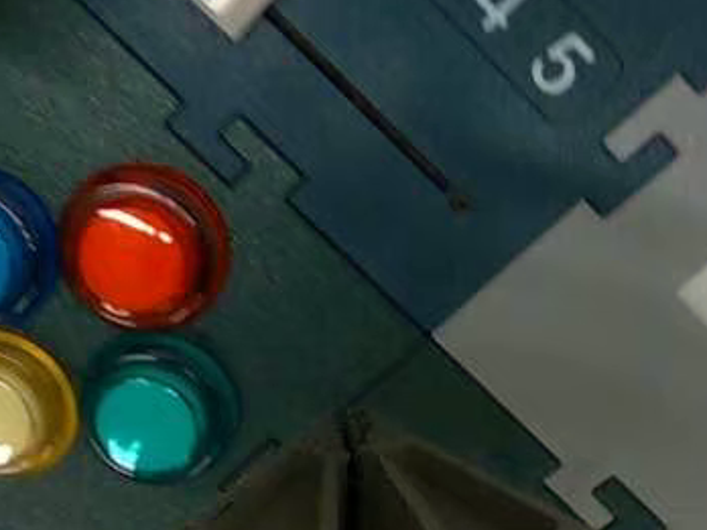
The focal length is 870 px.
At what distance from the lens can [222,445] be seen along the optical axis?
7.04 inches

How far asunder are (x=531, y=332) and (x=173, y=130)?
0.079 meters

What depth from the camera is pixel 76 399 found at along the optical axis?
180mm

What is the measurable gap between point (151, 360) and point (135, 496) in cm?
3.7

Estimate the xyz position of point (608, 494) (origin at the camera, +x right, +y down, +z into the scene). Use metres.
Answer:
(0.052, 0.047, 0.179)

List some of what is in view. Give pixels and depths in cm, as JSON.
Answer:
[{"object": "teal button", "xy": [161, 403], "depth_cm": 17.2}]

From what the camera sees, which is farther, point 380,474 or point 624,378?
point 624,378

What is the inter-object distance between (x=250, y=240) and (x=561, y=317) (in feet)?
0.202

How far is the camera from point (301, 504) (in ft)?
0.321

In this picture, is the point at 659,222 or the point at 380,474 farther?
the point at 659,222

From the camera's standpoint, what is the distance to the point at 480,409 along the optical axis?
17.5 centimetres

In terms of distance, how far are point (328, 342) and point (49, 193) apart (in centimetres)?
6.2

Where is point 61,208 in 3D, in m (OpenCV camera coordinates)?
(-0.057, -0.011, 0.167)

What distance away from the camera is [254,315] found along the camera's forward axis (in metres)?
0.173

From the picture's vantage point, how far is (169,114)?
162 mm

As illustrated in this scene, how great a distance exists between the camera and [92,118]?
0.533 ft

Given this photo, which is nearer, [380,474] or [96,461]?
[380,474]

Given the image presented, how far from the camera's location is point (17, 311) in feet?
0.560
